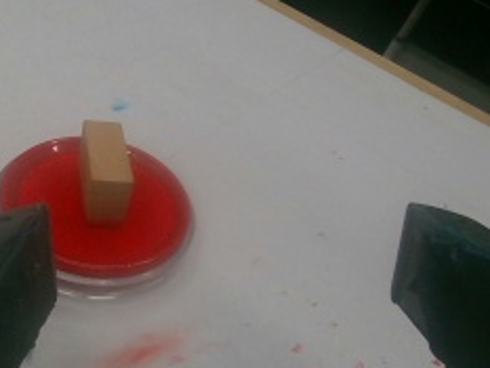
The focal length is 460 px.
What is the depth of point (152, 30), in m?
0.342
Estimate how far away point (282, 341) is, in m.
0.178
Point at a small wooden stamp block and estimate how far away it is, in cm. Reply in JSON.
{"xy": [104, 171], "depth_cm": 16.0}
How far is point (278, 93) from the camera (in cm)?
32.7
